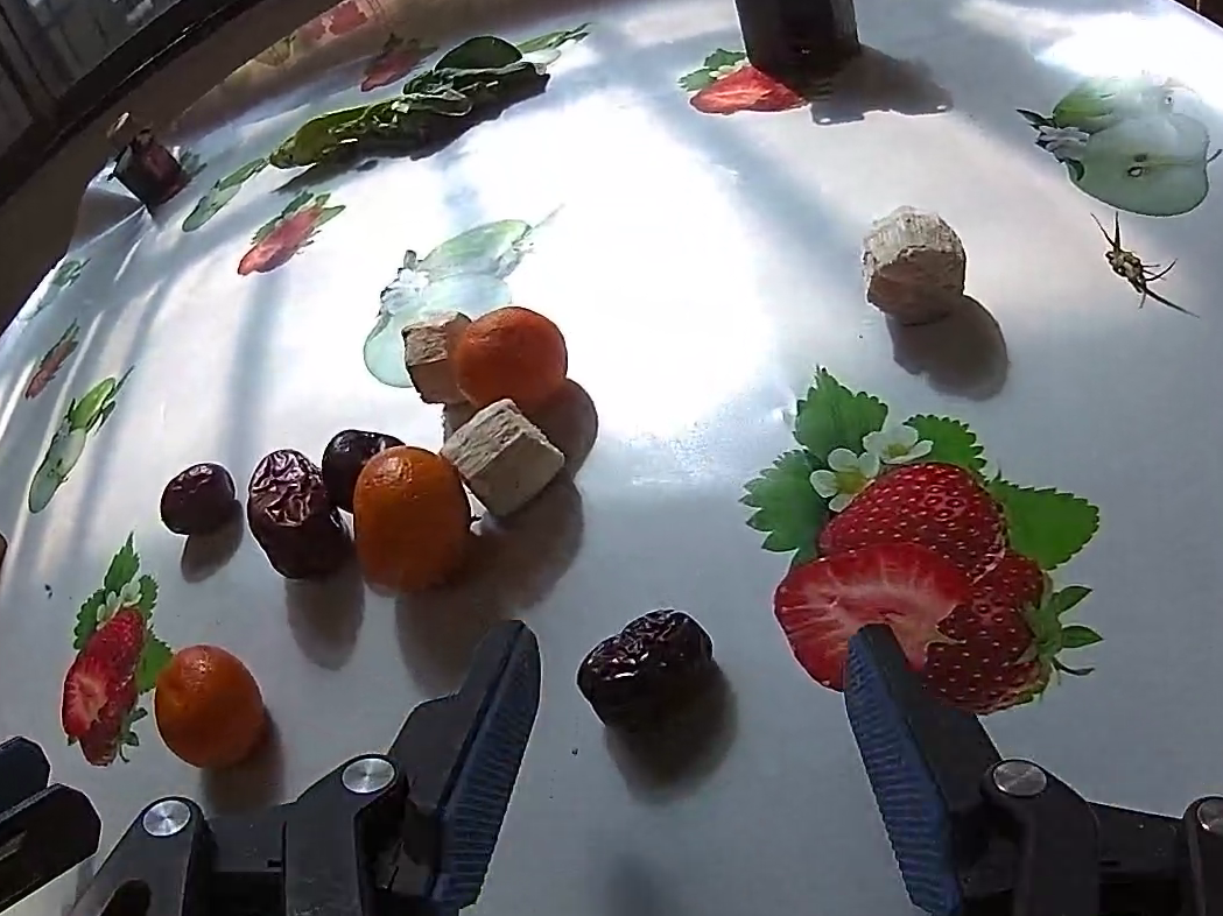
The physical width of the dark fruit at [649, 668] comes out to 18 mm.
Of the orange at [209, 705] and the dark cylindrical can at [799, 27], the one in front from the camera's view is the orange.
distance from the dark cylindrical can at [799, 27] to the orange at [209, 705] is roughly 337 mm
